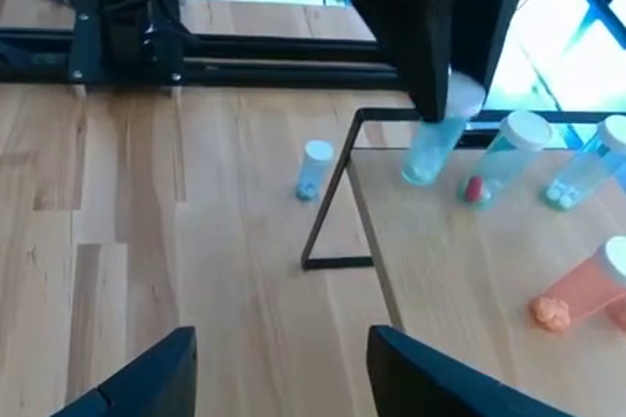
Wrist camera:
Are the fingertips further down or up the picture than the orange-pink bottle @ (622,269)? down
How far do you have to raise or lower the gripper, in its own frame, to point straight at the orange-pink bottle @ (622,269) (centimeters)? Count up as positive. -2.3
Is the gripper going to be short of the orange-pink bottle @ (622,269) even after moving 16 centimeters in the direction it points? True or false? false
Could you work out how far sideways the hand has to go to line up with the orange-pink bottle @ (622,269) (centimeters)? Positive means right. +16.3
